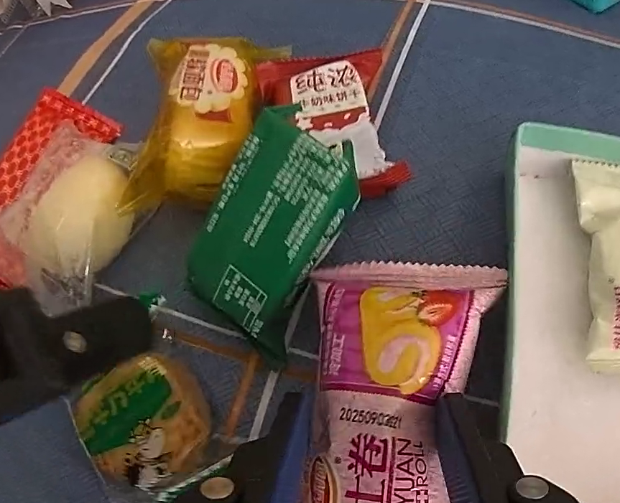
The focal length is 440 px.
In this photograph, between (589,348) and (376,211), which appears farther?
(376,211)

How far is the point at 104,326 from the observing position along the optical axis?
112mm

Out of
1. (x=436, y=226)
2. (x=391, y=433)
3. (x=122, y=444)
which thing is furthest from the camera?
(x=436, y=226)

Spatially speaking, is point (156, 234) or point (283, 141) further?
point (156, 234)

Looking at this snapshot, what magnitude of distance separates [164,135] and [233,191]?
0.05m

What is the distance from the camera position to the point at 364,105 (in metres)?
0.18

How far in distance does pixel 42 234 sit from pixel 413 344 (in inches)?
6.11

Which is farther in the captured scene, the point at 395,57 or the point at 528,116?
the point at 395,57

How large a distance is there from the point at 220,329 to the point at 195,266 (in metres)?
0.03

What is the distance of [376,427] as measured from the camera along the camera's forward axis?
0.355 ft

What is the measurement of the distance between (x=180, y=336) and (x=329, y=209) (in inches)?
3.29

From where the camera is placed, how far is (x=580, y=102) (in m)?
0.19

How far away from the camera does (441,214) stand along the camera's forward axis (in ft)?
0.58

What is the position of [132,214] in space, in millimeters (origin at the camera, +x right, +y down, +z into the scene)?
(-76, -17, 179)

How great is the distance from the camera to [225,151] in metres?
0.17

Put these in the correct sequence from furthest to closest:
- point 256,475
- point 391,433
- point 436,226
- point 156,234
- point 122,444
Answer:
1. point 156,234
2. point 436,226
3. point 122,444
4. point 391,433
5. point 256,475

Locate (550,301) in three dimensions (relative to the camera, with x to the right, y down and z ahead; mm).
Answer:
(90, 18, 148)

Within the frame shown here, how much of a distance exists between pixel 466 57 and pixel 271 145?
138 millimetres

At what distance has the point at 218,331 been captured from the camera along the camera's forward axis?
0.565 feet

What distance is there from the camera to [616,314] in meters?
0.13

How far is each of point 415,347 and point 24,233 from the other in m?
0.17

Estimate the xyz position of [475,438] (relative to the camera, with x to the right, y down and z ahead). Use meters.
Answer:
(0.037, 0.043, 0.089)

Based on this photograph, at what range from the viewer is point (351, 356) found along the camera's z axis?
12.1 centimetres
